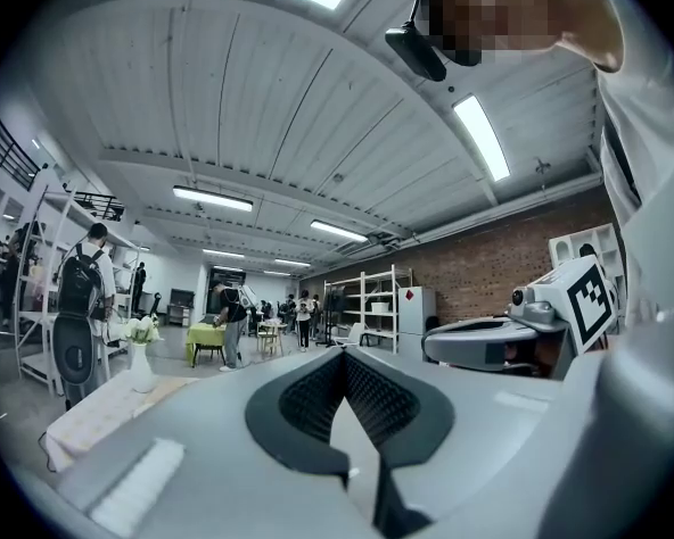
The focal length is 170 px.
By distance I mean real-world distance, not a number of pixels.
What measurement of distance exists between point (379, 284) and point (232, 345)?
3.518 metres

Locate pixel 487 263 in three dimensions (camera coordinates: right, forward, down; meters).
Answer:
(2.540, 2.316, -0.081)

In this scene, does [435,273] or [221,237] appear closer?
[435,273]

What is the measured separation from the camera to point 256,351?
3.553 metres

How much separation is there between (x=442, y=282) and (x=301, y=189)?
308.5 cm

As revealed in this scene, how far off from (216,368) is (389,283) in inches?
159.09

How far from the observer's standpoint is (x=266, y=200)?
2.731 metres

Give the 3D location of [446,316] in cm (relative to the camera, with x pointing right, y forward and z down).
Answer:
(207.6, 286.0, 91.7)

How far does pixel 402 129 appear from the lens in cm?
138.0

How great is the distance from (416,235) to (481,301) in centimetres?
172.2

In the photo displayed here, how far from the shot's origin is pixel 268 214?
3.245m

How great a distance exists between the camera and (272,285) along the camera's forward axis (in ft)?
18.664

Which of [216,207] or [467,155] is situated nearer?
[467,155]

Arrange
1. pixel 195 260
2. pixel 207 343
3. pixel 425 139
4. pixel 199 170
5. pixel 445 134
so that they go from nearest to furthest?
1. pixel 445 134
2. pixel 425 139
3. pixel 199 170
4. pixel 207 343
5. pixel 195 260

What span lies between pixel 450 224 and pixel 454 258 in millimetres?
682

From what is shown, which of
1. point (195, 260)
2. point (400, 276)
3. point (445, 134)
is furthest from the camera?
point (195, 260)

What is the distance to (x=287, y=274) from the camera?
590.7 centimetres

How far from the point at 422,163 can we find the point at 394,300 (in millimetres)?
2428

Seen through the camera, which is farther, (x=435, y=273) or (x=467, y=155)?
(x=435, y=273)

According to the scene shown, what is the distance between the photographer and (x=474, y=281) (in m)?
2.502

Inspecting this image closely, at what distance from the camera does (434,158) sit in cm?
170.5

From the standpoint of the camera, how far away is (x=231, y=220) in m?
3.408

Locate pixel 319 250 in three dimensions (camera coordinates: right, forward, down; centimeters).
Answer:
(-50.9, 484.0, -53.9)
